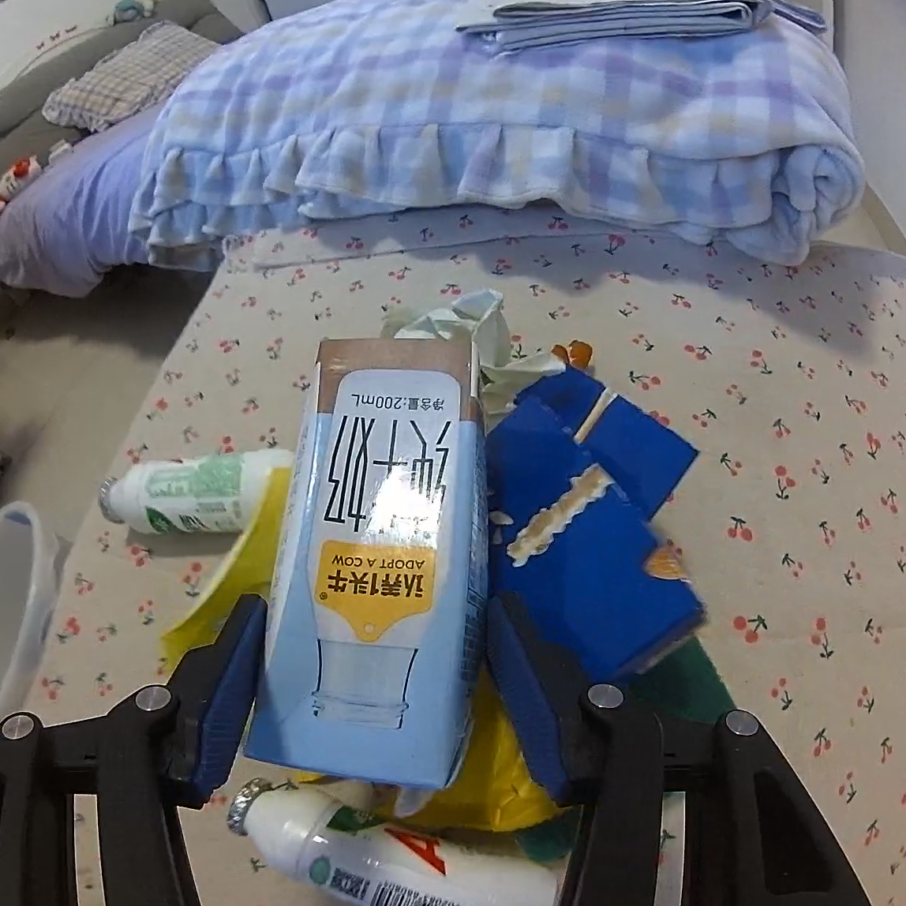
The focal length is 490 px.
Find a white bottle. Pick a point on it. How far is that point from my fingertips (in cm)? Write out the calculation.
Where the fingertips would meet: at (384, 614), depth ≈ 12.9 cm
White bottle: at (216, 492), depth ≈ 21.8 cm
Ahead = object depth − fingertip depth = 21.8 − 12.9 = 8.9 cm
Right of the fingertips ≈ -7.7 cm
Down from the fingertips ≈ -3.1 cm
Total distance = √(ahead² + right² + down²) = √(8.9² + (-7.7)² + (-3.1)²) = 12.2 cm
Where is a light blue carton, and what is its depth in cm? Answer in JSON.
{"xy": [378, 593], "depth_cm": 10.6}
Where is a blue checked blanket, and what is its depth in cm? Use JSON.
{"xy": [347, 108], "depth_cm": 28.8}
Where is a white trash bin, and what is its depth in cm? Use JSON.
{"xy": [1, 603], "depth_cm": 33.3}
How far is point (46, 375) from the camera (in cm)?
101.7
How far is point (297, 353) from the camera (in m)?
0.30
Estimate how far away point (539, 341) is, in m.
0.26
